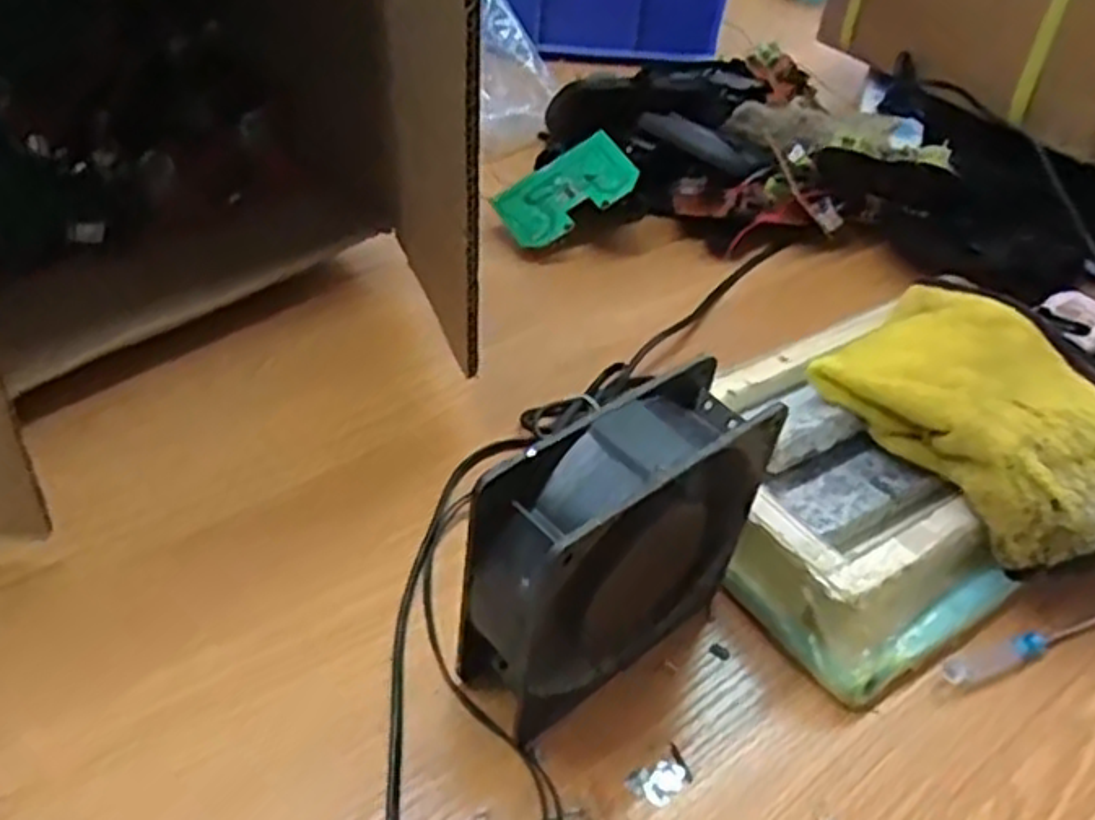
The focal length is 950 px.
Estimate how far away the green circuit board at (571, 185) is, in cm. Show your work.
Edges: (507, 230), (626, 154)
Real size ≈ 9.3 cm
Apparent size = √((626 - 507)² + (230 - 154)²) = 141 px
Depth = focal length · real size / apparent size = 950 · 9.3 / 141 = 62.7 cm
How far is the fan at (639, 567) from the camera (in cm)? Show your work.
Edges: (457, 666), (787, 410)
Real size ≈ 15.9 cm
Apparent size = √((787 - 457)² + (666 - 410)²) = 418 px
Depth = focal length · real size / apparent size = 950 · 15.9 / 418 = 36.1 cm
